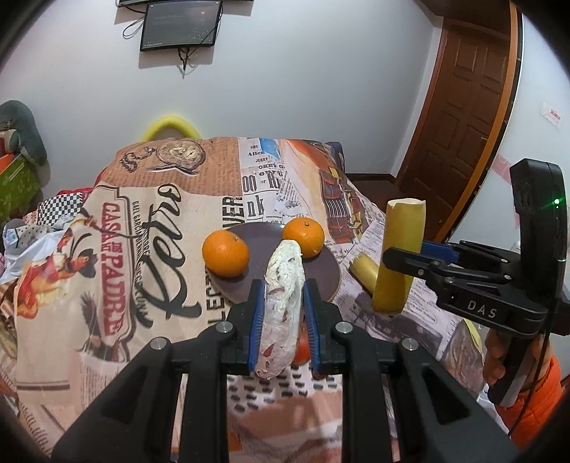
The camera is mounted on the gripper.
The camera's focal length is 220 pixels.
Suppose the picture is shown in a mirror. Does the printed cloth located at 125,279 then appear on the right? -> yes
The printed cloth located at 125,279 sits toward which compass direction, east or west, if this photo was taken with the camera level and looking north? -> west
